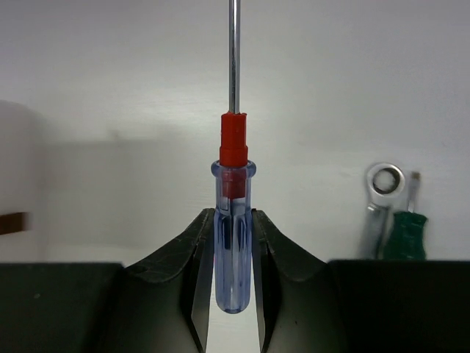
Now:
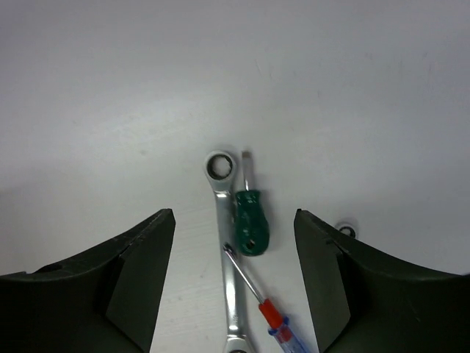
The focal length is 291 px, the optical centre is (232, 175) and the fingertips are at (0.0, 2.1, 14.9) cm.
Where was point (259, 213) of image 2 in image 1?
[420, 240]
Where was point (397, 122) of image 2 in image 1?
out of view
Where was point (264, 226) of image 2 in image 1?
[423, 255]
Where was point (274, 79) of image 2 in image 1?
out of view
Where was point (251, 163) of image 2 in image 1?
[419, 186]
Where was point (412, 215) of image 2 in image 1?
out of view
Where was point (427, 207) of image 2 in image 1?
out of view
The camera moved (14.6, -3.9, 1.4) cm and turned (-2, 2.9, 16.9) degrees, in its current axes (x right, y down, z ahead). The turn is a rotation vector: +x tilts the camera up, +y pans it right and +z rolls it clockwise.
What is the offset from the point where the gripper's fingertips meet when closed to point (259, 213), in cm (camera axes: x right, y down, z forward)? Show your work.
In image 1: (420, 240)
Lens distortion: small
Corrected for the turn = (420, 240) rotated by (2, -2.9, -16.9) degrees = (408, 175)
Parallax in x = 408 - 259 = 149 px
Pixels from centre = 408 - 232 = 176 px
Depth = (focal length * move right - pixels from centre * move ahead) / parallax = (291 * 14.6 - 176 * 1.4) / 149 = (4248.6 - 246.4) / 149 = 4002.2 / 149 = 26.9 cm
Right of the camera = (x - centre x) * depth / focal length = (259 - 232) * 26.9 / 291 = 2.5 cm
Down from the camera = (y - centre y) * depth / focal length = (213 - 175) * 26.9 / 291 = 3.5 cm
From the fingertips = (right, down, depth) - fingertips = (2.5, 3.5, 26.9) - (0.0, 2.1, 14.9) = (2.5, 1.4, 12.0) cm
If I closed now, would that point be between the fingertips? no
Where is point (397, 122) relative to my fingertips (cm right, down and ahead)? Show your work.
In image 1: out of view, so can't triangulate
Depth ~ 25.6 cm
Right of the camera ~ 14.8 cm
Down from the camera ~ -4.7 cm
From the fingertips = (right, down, depth) - fingertips = (14.8, -4.7, 25.6) - (0.0, 2.1, 14.9) = (14.8, -6.8, 10.7) cm
If I closed now, would that point be between the fingertips? no
